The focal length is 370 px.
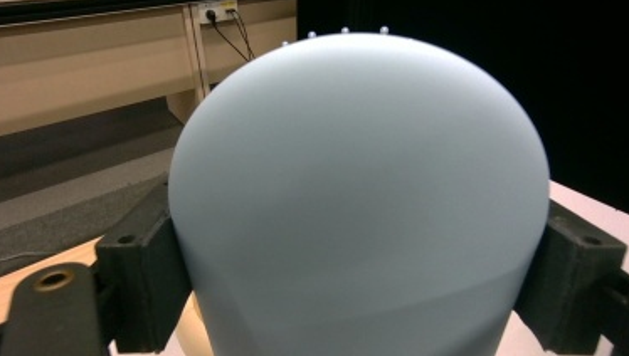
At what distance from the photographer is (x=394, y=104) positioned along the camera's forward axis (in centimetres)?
6.4

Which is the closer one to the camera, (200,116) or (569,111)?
(200,116)

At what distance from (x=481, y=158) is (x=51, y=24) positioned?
1550mm

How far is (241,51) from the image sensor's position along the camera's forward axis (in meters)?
1.684

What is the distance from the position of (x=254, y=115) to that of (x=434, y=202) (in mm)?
36

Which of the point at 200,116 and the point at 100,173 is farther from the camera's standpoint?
the point at 100,173

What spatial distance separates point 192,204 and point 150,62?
1617 mm

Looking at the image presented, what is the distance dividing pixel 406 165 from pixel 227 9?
1.669 meters

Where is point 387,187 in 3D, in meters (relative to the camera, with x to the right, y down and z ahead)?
(0.013, 0.002, 0.065)

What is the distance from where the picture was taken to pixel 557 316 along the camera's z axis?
0.073 meters

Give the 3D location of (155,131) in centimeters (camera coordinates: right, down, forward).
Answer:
(-86.1, -25.1, 195.2)

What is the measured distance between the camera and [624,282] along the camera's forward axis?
0.230 feet

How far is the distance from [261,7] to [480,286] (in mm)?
1818

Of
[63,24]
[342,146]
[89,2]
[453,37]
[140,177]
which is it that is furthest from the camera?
[140,177]

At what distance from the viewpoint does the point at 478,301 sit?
72 mm

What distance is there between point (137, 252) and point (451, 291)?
6.0cm

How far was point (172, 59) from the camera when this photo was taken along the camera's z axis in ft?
4.987

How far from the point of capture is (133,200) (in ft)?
4.826

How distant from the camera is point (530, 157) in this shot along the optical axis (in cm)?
7.0

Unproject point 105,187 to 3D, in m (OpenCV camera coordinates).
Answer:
(-0.898, 0.039, 1.543)

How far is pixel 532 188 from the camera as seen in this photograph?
0.230 feet

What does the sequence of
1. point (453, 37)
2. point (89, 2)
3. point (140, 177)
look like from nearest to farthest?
point (89, 2) → point (453, 37) → point (140, 177)
